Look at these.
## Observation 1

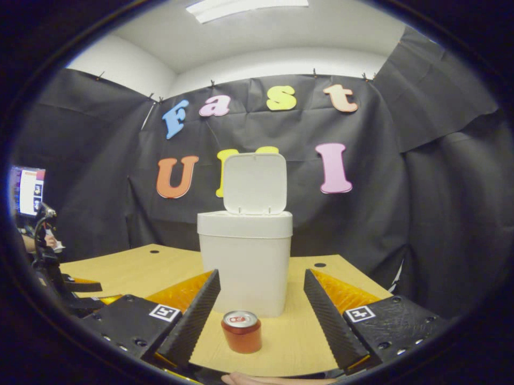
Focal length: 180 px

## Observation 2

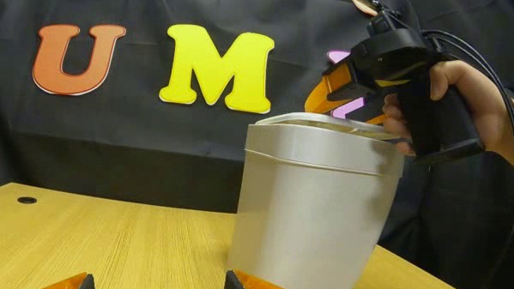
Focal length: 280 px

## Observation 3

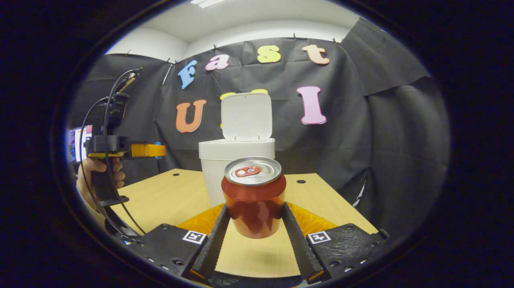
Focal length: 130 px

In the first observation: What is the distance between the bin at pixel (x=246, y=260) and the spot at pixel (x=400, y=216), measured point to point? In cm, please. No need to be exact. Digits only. 83
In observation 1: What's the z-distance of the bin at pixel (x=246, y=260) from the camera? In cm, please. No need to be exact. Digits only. 31
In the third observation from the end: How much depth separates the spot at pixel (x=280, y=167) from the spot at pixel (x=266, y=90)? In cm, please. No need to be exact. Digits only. 49
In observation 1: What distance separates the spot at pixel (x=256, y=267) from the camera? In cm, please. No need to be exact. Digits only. 31
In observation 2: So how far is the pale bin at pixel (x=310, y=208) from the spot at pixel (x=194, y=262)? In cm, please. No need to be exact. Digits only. 26
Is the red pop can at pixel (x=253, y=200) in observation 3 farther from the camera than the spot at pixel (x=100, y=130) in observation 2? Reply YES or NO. NO
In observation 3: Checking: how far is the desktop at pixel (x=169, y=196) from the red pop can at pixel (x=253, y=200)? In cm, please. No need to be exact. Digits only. 62
